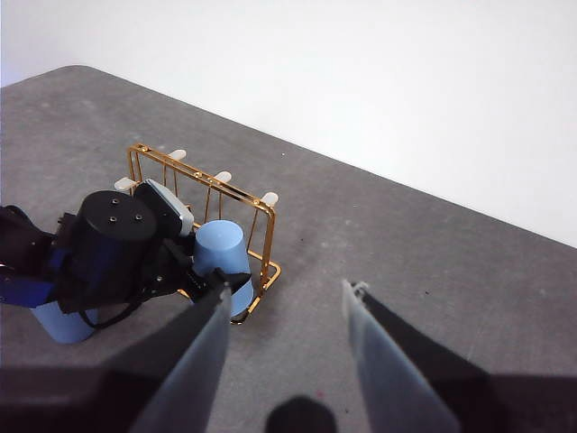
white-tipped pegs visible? yes
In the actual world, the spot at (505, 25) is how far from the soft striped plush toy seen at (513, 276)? This photo doesn't show any soft striped plush toy.
